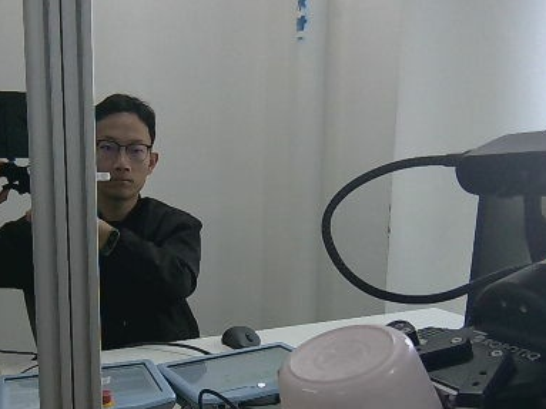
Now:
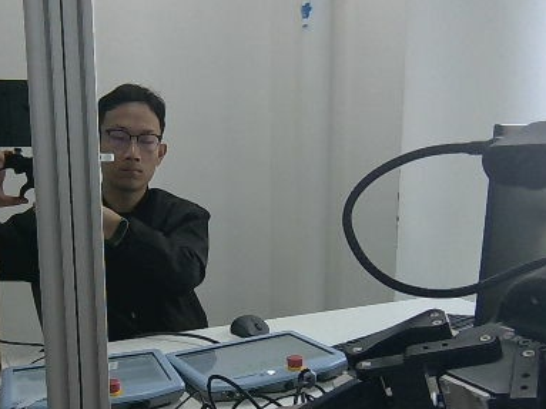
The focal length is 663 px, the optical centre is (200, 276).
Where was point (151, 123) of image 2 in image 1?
[141, 133]
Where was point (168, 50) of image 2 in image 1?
[164, 60]
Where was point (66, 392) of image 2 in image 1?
[59, 405]
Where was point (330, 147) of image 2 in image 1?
[323, 158]
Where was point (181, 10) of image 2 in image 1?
[177, 20]
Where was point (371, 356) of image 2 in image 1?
moved
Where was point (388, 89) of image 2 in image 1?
[381, 102]
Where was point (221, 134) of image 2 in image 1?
[215, 144]
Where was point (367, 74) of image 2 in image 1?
[360, 87]
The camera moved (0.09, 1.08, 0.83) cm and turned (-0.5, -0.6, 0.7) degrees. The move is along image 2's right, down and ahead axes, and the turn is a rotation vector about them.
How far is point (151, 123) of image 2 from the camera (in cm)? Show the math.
Match in image 1: (141, 133)
Lens distortion: small
With the camera's turn undone = (141, 133) rotated by (0.5, 0.6, -0.7) degrees = (146, 128)
Disparity in x = 146 - 151 = -5 px, too small to triangulate
Estimated depth ≈ 165.8 cm
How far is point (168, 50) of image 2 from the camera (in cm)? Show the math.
Match in image 1: (164, 60)
Lens distortion: small
With the camera's turn undone = (164, 60) rotated by (0.5, 0.6, -0.7) degrees = (168, 54)
Disparity in y = 54 - 50 = 4 px, too small to triangulate
Estimated depth ≈ 262.5 cm
